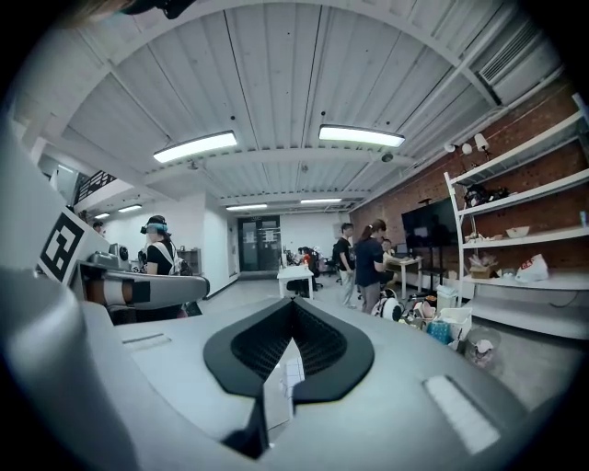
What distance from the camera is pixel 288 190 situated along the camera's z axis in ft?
13.071

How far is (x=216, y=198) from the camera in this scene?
3.968 m

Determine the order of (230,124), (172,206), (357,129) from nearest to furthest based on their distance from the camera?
1. (357,129)
2. (230,124)
3. (172,206)

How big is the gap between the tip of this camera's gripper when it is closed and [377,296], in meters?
1.783

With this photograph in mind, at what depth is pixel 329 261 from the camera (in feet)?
16.428

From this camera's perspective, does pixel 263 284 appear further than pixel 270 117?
Yes

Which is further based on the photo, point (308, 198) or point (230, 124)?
point (308, 198)

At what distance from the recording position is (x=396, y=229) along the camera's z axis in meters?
3.080

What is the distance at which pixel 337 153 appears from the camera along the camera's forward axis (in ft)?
7.139

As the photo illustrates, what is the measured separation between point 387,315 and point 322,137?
83.64 inches

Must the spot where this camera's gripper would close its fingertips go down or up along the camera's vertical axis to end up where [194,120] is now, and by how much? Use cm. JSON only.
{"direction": "up", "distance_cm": 149.9}

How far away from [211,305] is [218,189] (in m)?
2.956

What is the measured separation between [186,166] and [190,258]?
88.31 inches

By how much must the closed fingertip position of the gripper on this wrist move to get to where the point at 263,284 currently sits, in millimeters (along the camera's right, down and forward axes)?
(-1018, 1718, 4254)

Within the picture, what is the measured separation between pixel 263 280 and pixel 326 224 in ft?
10.415

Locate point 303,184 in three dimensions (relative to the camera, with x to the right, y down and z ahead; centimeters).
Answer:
(23.2, -127.1, 364.4)

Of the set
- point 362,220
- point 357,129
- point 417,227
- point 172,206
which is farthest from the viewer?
point 362,220

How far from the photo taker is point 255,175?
9.785 ft

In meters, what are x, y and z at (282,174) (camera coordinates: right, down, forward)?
(-0.269, -1.312, 3.053)

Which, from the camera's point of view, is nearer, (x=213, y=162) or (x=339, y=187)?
(x=213, y=162)

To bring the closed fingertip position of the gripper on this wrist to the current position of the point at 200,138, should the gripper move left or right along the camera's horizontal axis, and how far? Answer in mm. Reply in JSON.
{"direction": "left", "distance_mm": 1054}

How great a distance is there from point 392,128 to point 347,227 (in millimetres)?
1807

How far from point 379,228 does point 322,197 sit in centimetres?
291.0

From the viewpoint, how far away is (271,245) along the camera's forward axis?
5.181 metres

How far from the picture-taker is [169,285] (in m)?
0.099

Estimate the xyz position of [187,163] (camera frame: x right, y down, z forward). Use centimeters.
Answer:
(-201.3, -127.6, 206.6)

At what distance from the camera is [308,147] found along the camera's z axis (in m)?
2.173
